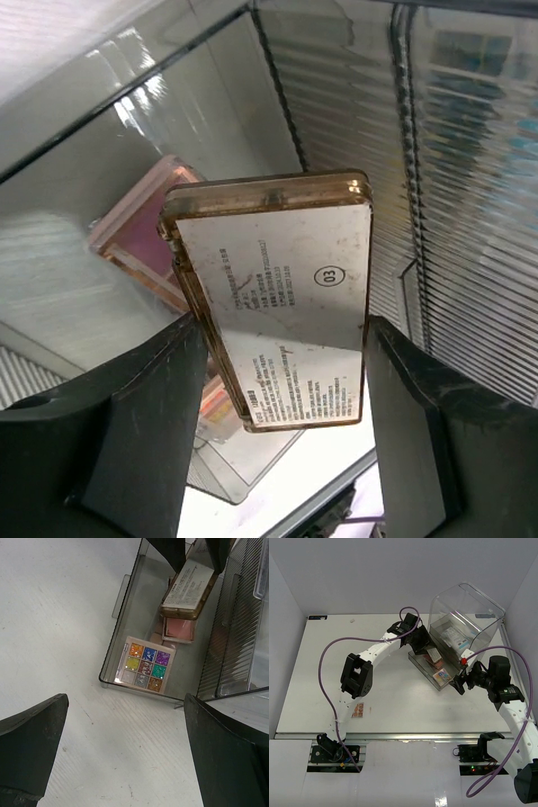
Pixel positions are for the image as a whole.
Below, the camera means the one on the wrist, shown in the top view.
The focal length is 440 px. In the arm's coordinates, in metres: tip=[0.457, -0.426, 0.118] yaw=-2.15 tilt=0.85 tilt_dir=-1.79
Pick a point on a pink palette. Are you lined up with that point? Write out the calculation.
Pink palette: pixel (142, 228)
Spot straight below the gripper: (286, 321)
Gap right in the image: about -0.014 m
Gap up in the image: about 0.017 m
Image right, in the arm's axes = (cos(yaw), sin(yaw)) = (cos(-2.15), sin(-2.15)) = (-0.547, -0.837)
Image up, in the arm's axes = (-sin(yaw), cos(yaw)) = (0.837, -0.547)
Move = gap right * image right + gap up * image up = -0.014 * (-0.547, -0.837) + 0.017 * (0.837, -0.547) = (0.022, 0.002) m
Goal = tip + move = (0.457, -0.426) + (0.022, 0.002) = (0.479, -0.424) m
Length of the move = sqrt(0.022^2 + 0.002^2) = 0.022 m
Lined up (within 0.02 m)? 0.022 >= 0.02, so no
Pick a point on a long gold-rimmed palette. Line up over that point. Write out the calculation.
Long gold-rimmed palette: pixel (283, 290)
Spot straight below the gripper: (286, 321)
Gap right in the image: about -0.011 m
Gap up in the image: about 0.024 m
Image right, in the arm's axes = (cos(yaw), sin(yaw)) = (cos(-2.15), sin(-2.15)) = (-0.547, -0.837)
Image up, in the arm's axes = (-sin(yaw), cos(yaw)) = (0.837, -0.547)
Move = gap right * image right + gap up * image up = -0.011 * (-0.547, -0.837) + 0.024 * (0.837, -0.547) = (0.026, -0.004) m
Goal = tip + move = (0.457, -0.426) + (0.026, -0.004) = (0.483, -0.430) m
Length of the move = sqrt(0.026^2 + (-0.004)^2) = 0.026 m
Lined up before the move (within 0.02 m)? 0.026 >= 0.02, so no
